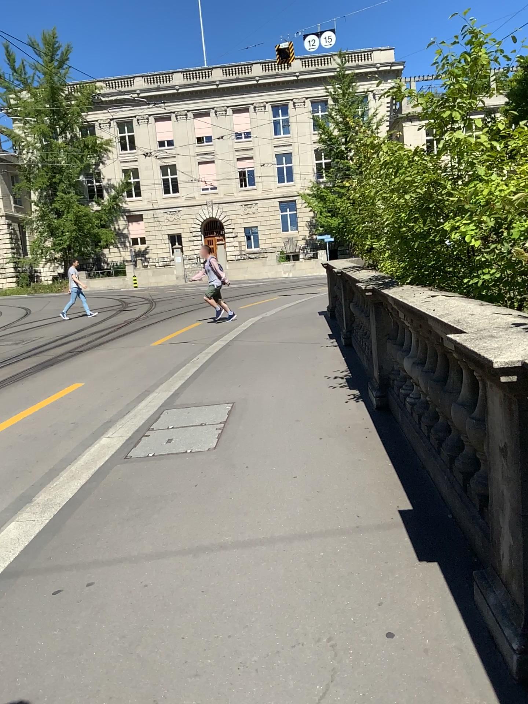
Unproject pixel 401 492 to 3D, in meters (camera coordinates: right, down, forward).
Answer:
(0.77, 0.81, 3.33)

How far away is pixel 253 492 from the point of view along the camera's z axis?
3547mm

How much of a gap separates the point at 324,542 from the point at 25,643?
137 centimetres

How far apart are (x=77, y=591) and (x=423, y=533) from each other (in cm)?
163

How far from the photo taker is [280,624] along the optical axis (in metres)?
2.27

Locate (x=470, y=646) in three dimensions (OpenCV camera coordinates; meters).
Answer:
(0.71, 1.03, 2.05)

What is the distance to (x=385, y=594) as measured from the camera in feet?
7.81

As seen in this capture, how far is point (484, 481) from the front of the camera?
2623 millimetres

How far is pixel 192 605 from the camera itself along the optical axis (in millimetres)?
2459

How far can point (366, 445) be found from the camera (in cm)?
422

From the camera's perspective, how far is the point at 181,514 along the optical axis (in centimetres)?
336

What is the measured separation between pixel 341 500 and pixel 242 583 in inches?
35.6

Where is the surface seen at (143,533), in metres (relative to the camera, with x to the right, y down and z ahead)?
(-0.66, 0.99, 3.17)

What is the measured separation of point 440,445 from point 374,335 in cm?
188

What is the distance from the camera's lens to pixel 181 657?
2146 mm

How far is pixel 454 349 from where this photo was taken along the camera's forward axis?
2271 mm

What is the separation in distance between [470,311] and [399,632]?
1.32 m
